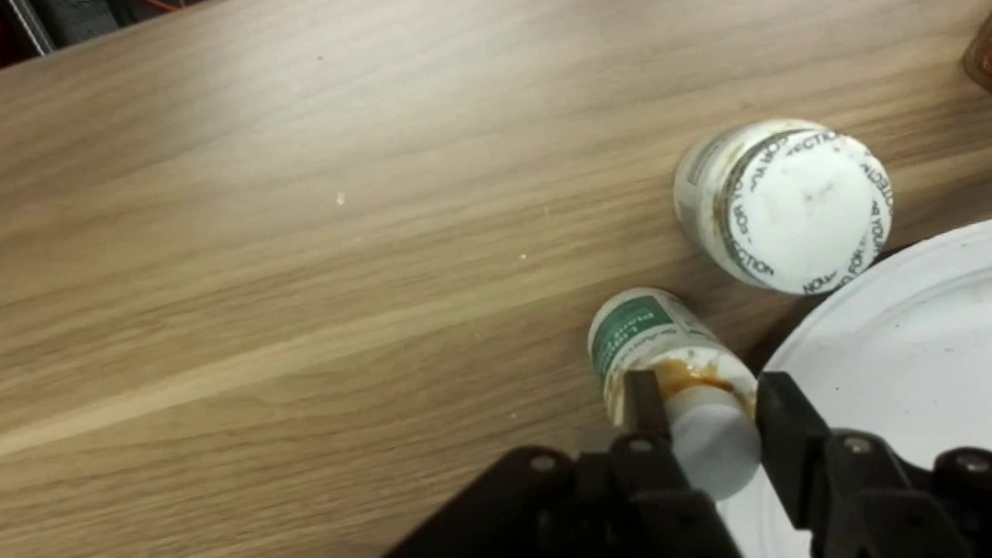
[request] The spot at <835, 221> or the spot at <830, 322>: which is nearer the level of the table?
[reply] spot at <830, 322>
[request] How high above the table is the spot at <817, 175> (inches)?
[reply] 3.3
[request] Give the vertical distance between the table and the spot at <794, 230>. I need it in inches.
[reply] 3.3
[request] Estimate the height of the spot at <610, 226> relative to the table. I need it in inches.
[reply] 0.0
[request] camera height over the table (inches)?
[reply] 9.7
